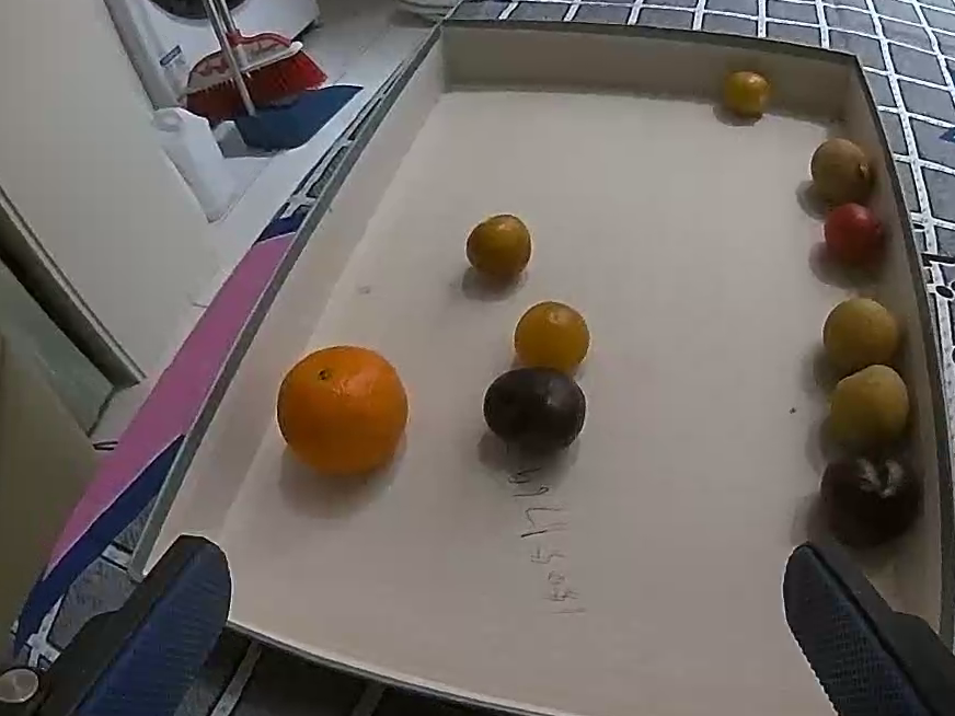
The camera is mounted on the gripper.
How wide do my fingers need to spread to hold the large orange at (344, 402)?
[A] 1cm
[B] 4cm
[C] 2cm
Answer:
B
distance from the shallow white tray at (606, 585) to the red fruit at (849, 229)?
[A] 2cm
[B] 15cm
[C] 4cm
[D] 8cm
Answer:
B
